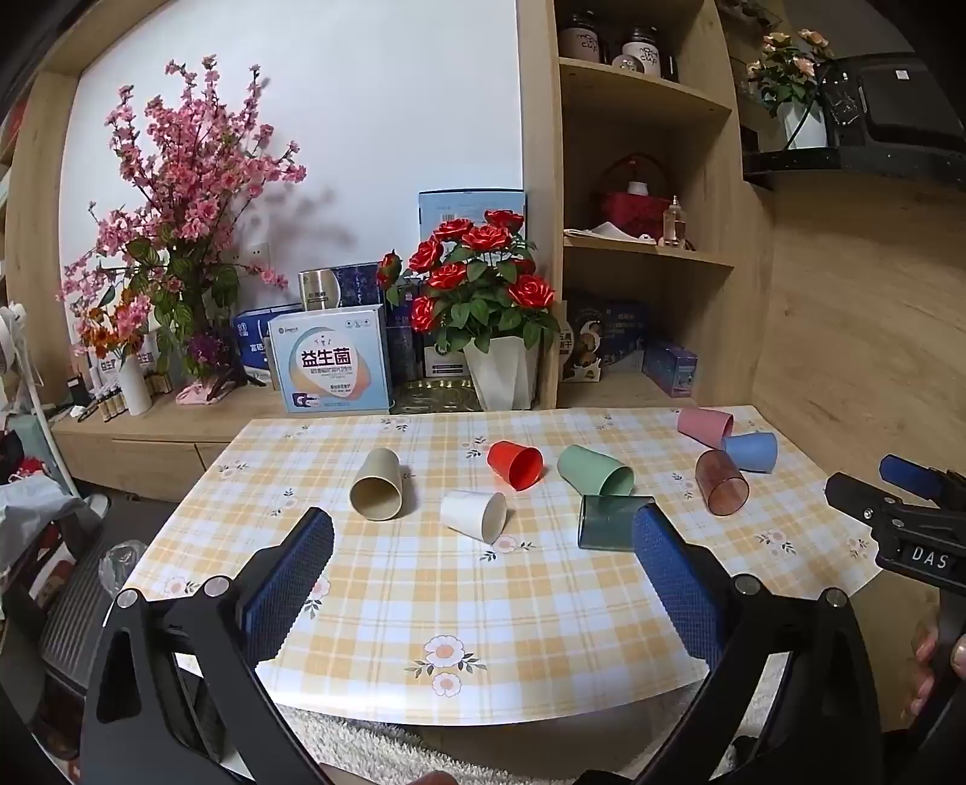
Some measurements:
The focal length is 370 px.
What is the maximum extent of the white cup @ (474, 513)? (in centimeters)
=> around 8.3 centimeters
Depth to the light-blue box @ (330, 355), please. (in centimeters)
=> Roughly 78.6 centimeters from the viewpoint.
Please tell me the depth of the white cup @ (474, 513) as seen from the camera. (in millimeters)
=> The camera is 420 millimeters from the white cup @ (474, 513).
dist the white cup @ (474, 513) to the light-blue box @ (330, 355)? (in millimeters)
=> It's about 545 millimeters.
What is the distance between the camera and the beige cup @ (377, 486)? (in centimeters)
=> Roughly 50.4 centimeters.
